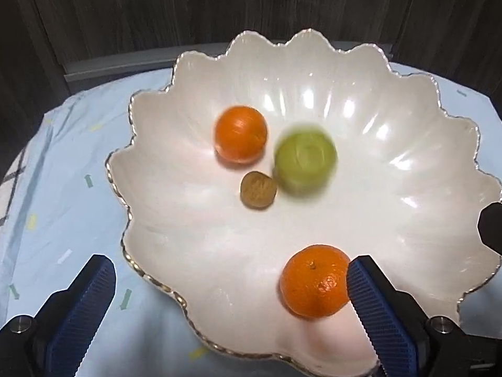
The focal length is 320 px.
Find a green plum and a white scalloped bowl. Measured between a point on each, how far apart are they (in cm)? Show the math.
Green plum: at (305, 154), depth ≈ 21.5 cm
White scalloped bowl: at (404, 196), depth ≈ 24.6 cm
Difference across the image ≈ 10.3 cm
Depth difference = 24.6 - 21.5 = 3.1 cm
Straight-line distance = √(difference across the image² + depth difference²) = √(10.3² + 3.1²) = 10.8 cm
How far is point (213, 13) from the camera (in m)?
0.43
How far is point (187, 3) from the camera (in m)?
0.42
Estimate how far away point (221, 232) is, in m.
0.23
